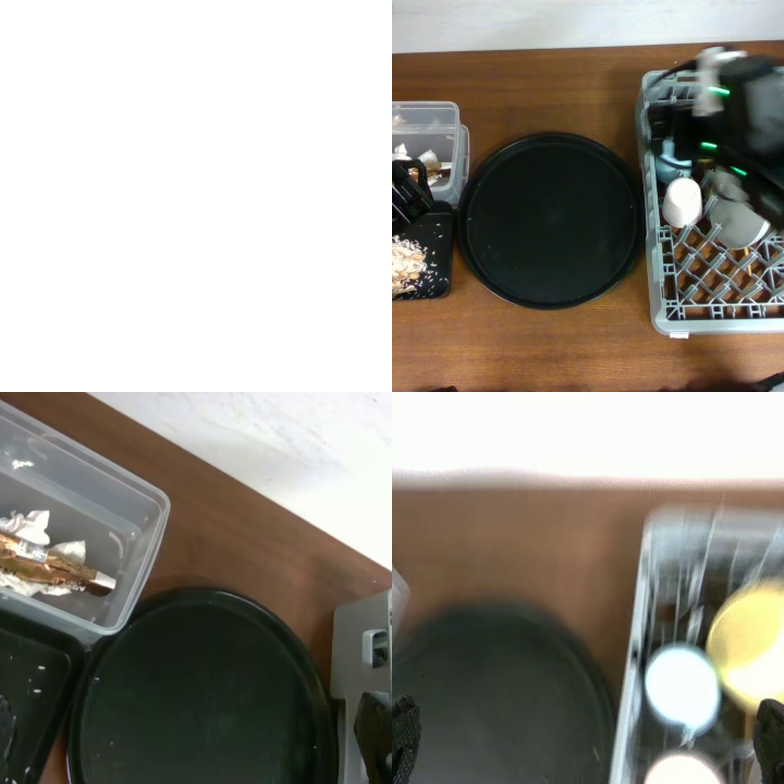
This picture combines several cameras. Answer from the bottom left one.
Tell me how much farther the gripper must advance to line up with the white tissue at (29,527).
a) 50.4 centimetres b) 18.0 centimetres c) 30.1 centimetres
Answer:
c
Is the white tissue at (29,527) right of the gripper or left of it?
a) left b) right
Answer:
a
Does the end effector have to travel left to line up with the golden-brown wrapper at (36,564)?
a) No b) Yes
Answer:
b
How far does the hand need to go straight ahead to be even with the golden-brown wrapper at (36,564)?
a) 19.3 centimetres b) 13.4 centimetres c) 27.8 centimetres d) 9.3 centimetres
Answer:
c
